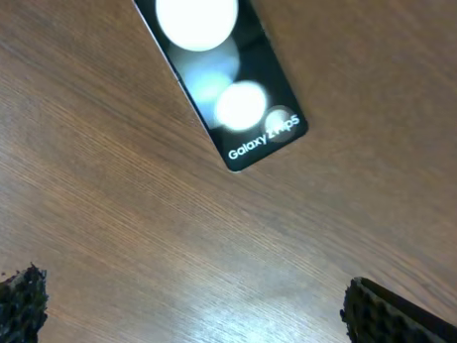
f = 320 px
jaw tip to the phone seen at [208, 33] distance	18.8cm
